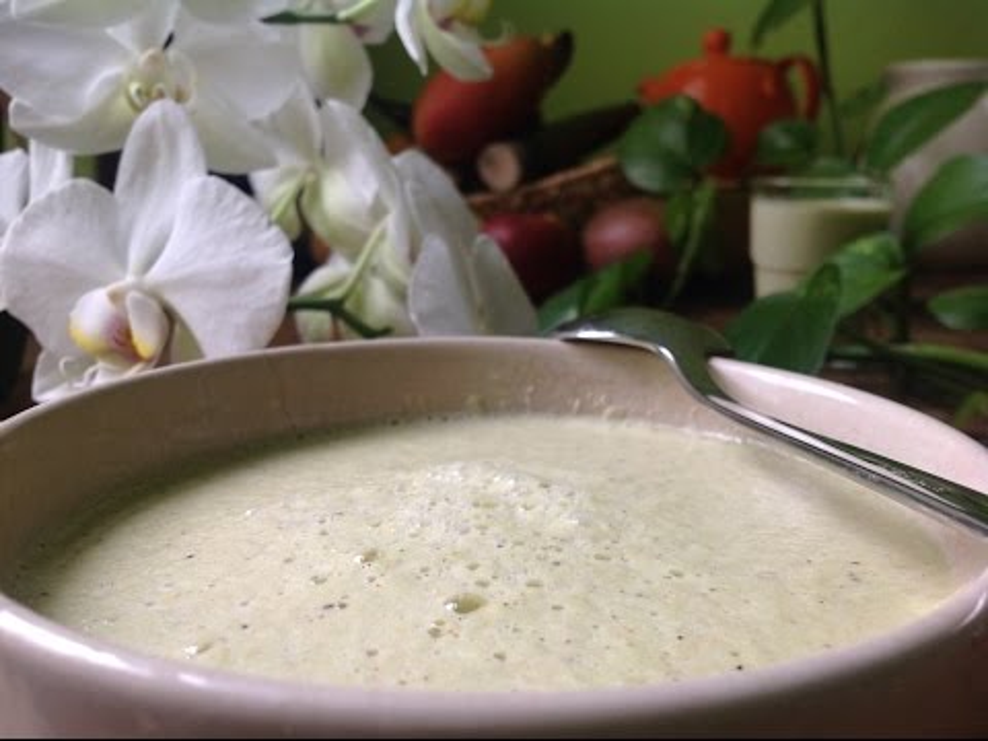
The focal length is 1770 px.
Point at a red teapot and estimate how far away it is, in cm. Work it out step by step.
Position in the image: (737, 93)
Opposite edges: (641, 81), (818, 106)
Span in the image = √((818 - 641)² + (106 - 81)²) = 179 px
Physical span ≈ 16.6 cm
Distance = focal length · physical span / span in the image = 1770 · 16.6 / 179 = 164.1 cm
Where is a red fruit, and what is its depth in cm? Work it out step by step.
Position in the image: (488, 99)
Opposite edges: (418, 145), (571, 42)
Span in the image = √((571 - 418)² + (145 - 42)²) = 184 px
Physical span ≈ 16.2 cm
Distance = focal length · physical span / span in the image = 1770 · 16.2 / 184 = 155.8 cm
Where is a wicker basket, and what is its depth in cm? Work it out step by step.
Position in the image: (562, 192)
Opposite edges: (472, 206), (628, 182)
Span in the image = √((628 - 472)² + (206 - 182)²) = 158 px
Physical span ≈ 13.6 cm
Distance = focal length · physical span / span in the image = 1770 · 13.6 / 158 = 152.4 cm
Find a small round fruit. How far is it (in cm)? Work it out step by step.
Position in the image: (538, 250)
Opposite edges: (495, 215), (573, 280)
Span in the image = √((573 - 495)² + (280 - 215)²) = 102 px
Physical span ≈ 8.0 cm
Distance = focal length · physical span / span in the image = 1770 · 8.0 / 102 = 138.8 cm
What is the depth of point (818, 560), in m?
0.84
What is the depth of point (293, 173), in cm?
108.3
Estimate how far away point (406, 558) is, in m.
0.82
